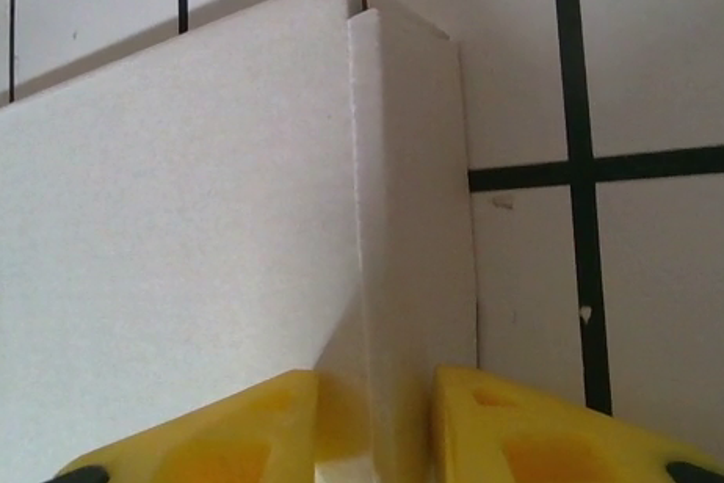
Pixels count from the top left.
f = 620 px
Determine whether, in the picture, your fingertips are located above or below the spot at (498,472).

In the picture, the fingertips are above the spot at (498,472).

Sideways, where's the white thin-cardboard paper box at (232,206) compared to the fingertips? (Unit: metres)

Approximately 0.030 metres to the left.

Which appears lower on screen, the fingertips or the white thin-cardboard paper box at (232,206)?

In the picture, the fingertips appear lower than the white thin-cardboard paper box at (232,206).

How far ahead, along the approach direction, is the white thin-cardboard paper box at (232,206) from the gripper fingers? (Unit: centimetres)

Estimated 4.2 centimetres.

